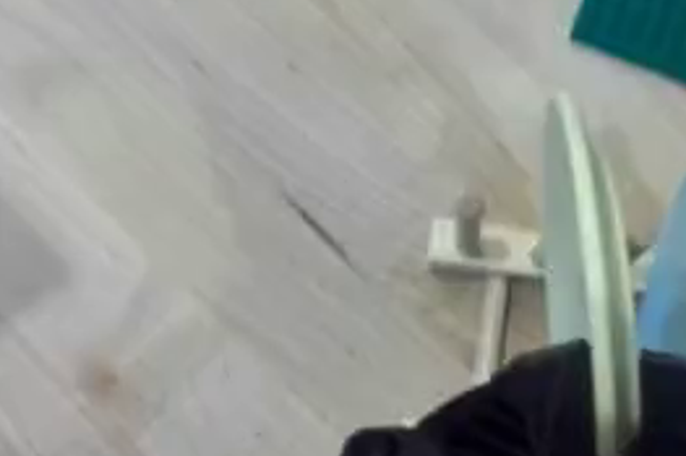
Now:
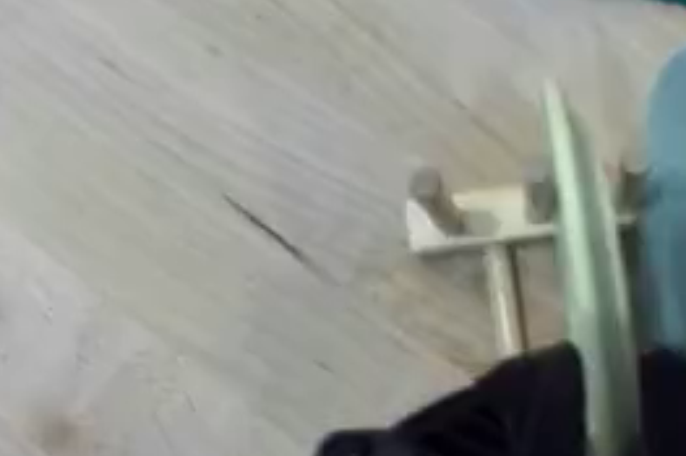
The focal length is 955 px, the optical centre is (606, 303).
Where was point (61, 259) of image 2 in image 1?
[128, 228]
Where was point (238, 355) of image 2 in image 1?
[276, 333]
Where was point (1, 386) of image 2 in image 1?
[56, 334]
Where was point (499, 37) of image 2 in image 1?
[539, 93]
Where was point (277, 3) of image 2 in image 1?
[353, 36]
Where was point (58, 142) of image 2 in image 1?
[141, 126]
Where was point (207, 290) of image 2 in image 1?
[256, 273]
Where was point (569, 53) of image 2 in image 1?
[597, 115]
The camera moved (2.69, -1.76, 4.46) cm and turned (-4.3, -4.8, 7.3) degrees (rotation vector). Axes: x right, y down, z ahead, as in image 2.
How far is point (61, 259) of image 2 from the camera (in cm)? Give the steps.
Same point in image 1: (128, 228)
Lens distortion: small
Without the rotation = (128, 228) rotated by (4.3, 4.8, -7.3) degrees = (212, 214)
Shift in x = 212 - 61 = 151 px
Pixels from centre = 212 - 606 = -394 px
Depth = (focal length · move right - pixels from centre · move ahead) / shift = (955 · 2.69 - (-394) · 4.46) / 151 = (2568.95 - (-1757.24)) / 151 = 4326.19 / 151 = 28.7 cm
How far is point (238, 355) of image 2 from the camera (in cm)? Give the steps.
Same point in image 1: (276, 333)
Lens distortion: small
Without the rotation = (276, 333) rotated by (4.3, 4.8, -7.3) degrees = (365, 297)
Shift in x = 365 - 238 = 127 px
Pixels from centre = 365 - 606 = -241 px
Depth = (focal length · move right - pixels from centre · move ahead) / shift = (955 · 2.69 - (-241) · 4.46) / 127 = (2568.95 - (-1074.86)) / 127 = 3643.81 / 127 = 28.7 cm
